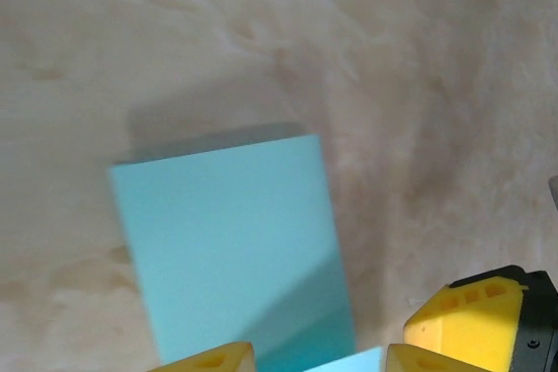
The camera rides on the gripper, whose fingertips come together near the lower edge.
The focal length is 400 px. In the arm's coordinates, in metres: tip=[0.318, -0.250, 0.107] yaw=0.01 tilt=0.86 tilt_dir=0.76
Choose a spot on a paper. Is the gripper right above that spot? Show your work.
Paper: at (230, 229)
Where the gripper would land: (176, 313)
Offset right in the picture ≈ 0.022 m
Offset up in the picture ≈ 0.036 m
Picture right, in the arm's axes = (cos(yaw), sin(yaw)) = (cos(0.01), sin(0.01)) = (1.000, 0.010)
Picture up, in the arm's axes = (-sin(yaw), cos(yaw)) = (-0.010, 1.000)
Move = offset right × picture right + offset up × picture up = 0.022 × (1.000, 0.010) + 0.036 × (-0.010, 1.000) = (0.022, 0.036) m
New position = tip + move = (0.318, -0.250) + (0.022, 0.036) = (0.340, -0.214) m
Length of the move = √(0.022² + 0.036²) = 0.042 m
Lined up (within 0.02 m)? 0.042 ≥ 0.02, so no
